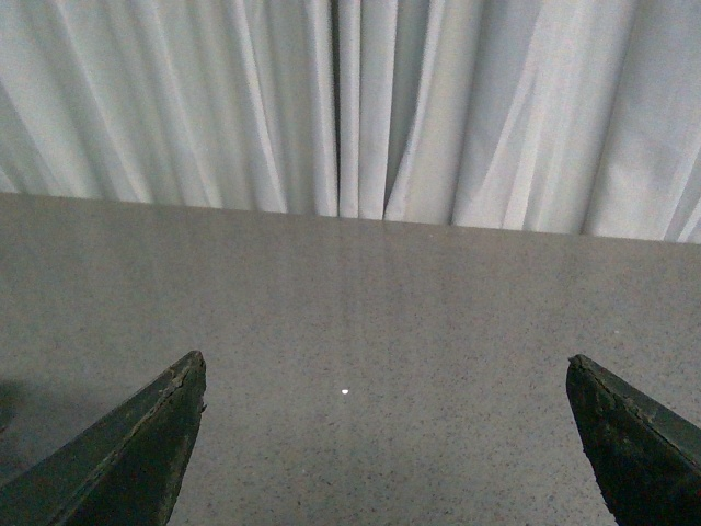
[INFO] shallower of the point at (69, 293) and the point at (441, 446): point at (441, 446)
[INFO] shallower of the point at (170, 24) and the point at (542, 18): point at (542, 18)
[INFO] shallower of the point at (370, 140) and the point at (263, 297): point at (263, 297)
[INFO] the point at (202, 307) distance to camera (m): 0.508
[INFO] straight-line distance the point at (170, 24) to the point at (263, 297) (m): 0.403
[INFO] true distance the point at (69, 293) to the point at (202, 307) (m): 0.181
